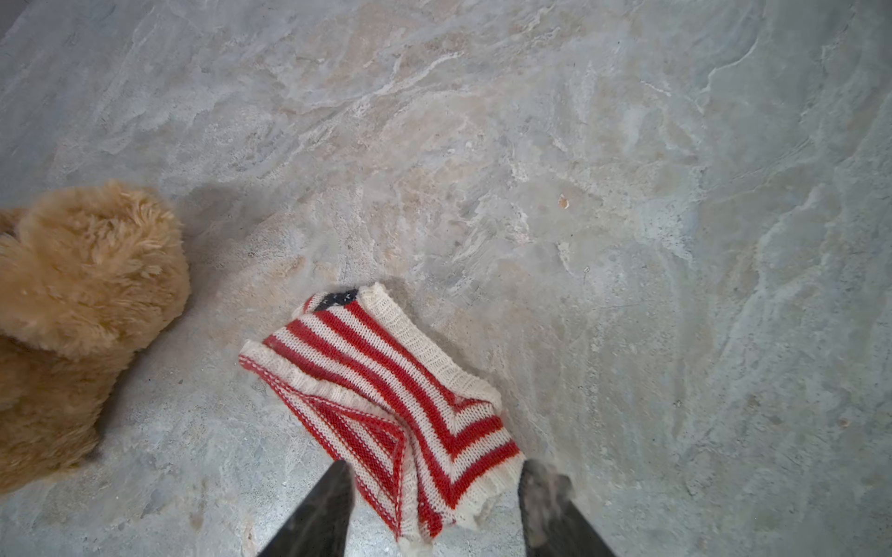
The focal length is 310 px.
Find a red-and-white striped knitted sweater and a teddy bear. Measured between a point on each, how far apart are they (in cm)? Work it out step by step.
Red-and-white striped knitted sweater: pixel (376, 391), depth ≈ 21.7 cm
Teddy bear: pixel (94, 269), depth ≈ 19.9 cm
Offset in the image plane ≈ 19.2 cm
Depth offset = 21.7 - 19.9 = 1.8 cm
Total distance = sqrt(offset in the image plane^2 + depth offset^2) = sqrt(19.2^2 + 1.8^2) = 19.3 cm
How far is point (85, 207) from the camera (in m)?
0.204
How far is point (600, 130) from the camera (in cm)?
25.8
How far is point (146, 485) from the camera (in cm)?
23.0
